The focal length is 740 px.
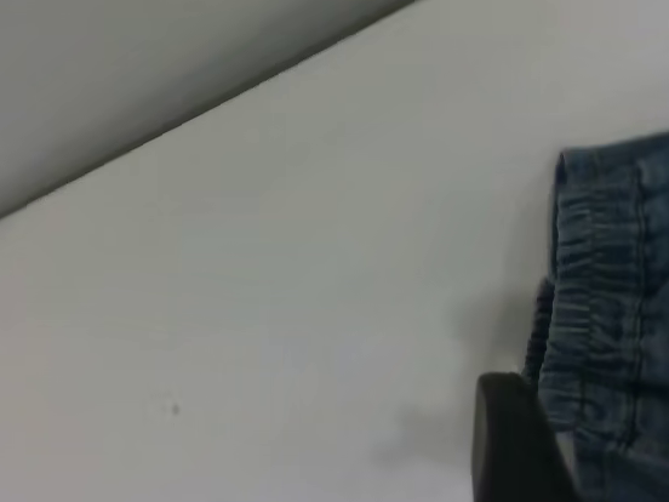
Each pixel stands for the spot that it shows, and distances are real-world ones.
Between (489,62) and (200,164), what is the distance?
0.19 metres

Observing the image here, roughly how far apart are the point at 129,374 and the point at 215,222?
105mm

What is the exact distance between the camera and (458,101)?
1.385 ft

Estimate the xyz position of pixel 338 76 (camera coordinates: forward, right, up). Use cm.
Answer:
(45.2, 0.3, 10.6)

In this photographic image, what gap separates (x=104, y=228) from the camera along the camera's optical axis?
49.3cm

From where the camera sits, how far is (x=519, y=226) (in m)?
0.40

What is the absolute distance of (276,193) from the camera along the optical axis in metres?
0.45

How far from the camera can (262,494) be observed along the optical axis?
0.40 m

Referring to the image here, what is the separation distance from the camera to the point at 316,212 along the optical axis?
0.44 meters

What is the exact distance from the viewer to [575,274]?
35.5 centimetres

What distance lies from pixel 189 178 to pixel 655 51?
0.28 metres

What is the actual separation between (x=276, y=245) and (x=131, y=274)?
0.10 meters

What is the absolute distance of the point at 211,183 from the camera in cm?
46.9

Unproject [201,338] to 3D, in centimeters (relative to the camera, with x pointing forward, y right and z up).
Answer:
(44.1, -7.9, -5.2)

